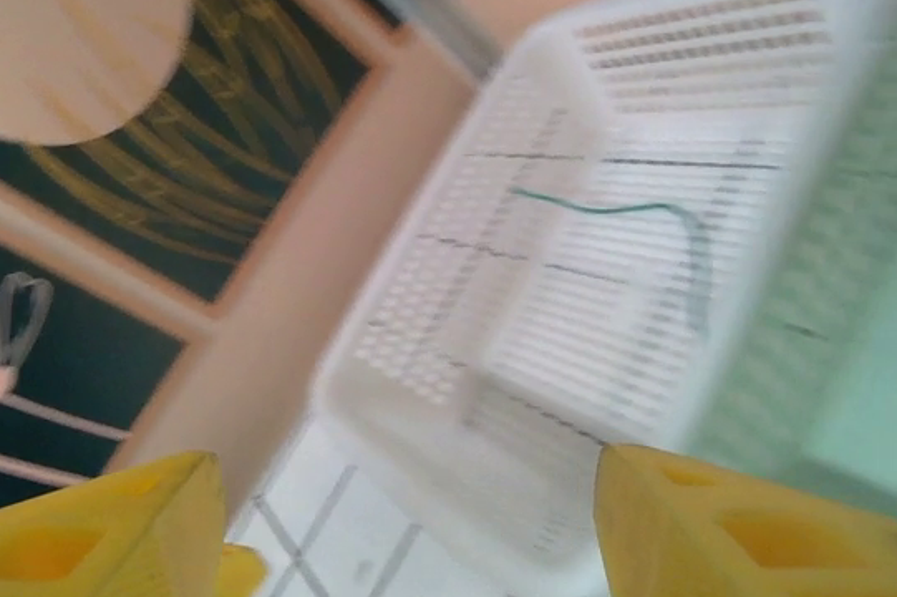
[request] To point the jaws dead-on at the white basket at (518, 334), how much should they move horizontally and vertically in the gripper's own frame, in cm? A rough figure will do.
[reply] Right by 9 centimetres and down by 21 centimetres
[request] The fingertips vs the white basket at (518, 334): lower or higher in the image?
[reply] Lower
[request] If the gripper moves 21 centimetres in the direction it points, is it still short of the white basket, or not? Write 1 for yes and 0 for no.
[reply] 1
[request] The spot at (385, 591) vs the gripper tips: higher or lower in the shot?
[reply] Lower
